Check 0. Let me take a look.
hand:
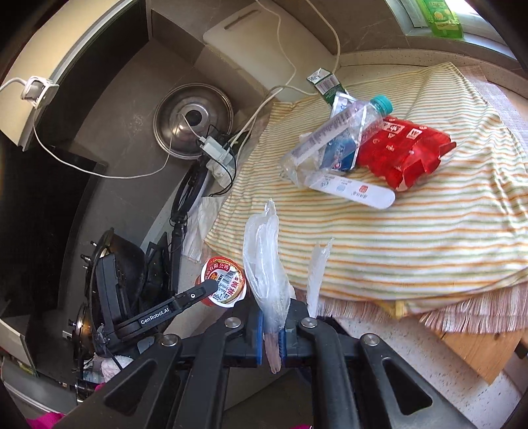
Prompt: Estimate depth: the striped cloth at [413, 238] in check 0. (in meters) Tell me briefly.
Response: 0.161 meters, roughly.

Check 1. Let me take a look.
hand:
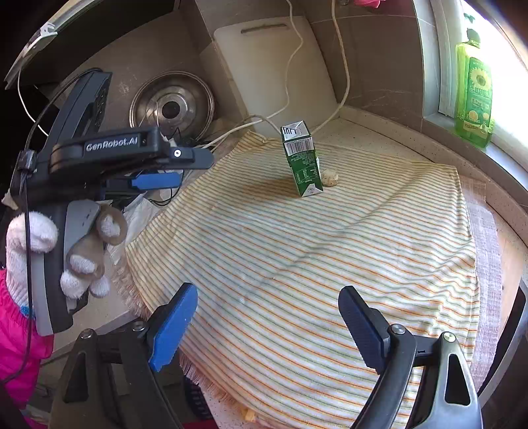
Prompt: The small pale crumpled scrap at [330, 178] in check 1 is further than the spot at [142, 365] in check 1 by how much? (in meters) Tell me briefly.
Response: 0.266 meters, approximately.

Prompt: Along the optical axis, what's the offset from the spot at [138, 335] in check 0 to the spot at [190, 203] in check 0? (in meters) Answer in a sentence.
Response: The gap is 0.399 meters.

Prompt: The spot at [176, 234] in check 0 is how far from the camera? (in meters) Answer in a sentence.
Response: The depth is 0.530 meters.

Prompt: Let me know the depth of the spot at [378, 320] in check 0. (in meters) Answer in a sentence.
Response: The camera is 0.172 meters from the spot at [378, 320] in check 0.

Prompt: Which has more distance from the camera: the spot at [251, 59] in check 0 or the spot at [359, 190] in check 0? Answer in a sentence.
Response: The more distant is the spot at [251, 59] in check 0.

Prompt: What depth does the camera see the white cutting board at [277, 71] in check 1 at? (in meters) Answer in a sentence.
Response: That's 0.397 meters.

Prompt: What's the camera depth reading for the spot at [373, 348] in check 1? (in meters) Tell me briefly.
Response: 0.065 meters, roughly.

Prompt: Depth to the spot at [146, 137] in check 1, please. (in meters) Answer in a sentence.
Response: The spot at [146, 137] in check 1 sits about 0.089 meters away.

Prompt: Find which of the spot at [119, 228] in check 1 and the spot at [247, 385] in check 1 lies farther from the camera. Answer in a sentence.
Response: The spot at [247, 385] in check 1 is farther.

